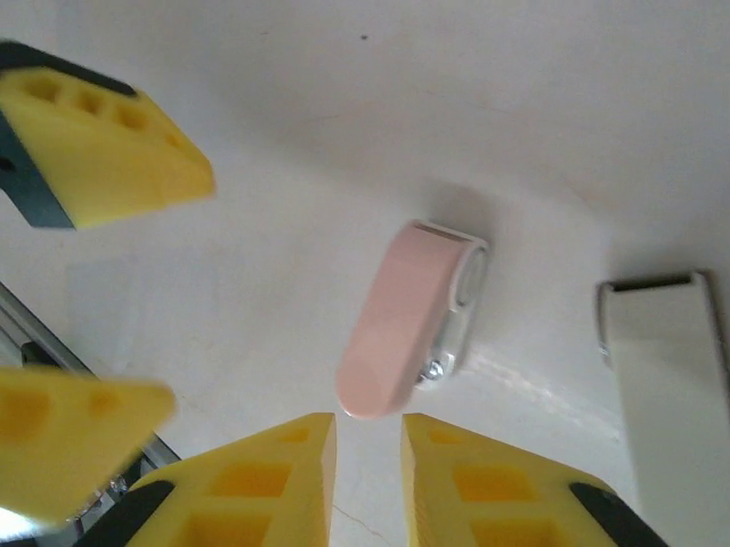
Operator: Depth estimate for pixel (522, 345), please.
Robot: 157 millimetres
Operator: What's the depth to pixel (556, 100)?
Robot: 136 millimetres
Operator: Of the two, pixel (94, 357) and pixel (564, 288), which one is farther back?
Robot: pixel (94, 357)
Operator: Along the viewing direction, how far away is pixel (261, 101)?
Robot: 205 millimetres
Operator: Can you see whether pixel (423, 423) or pixel (633, 496) is farther from the camera?
Robot: pixel (633, 496)
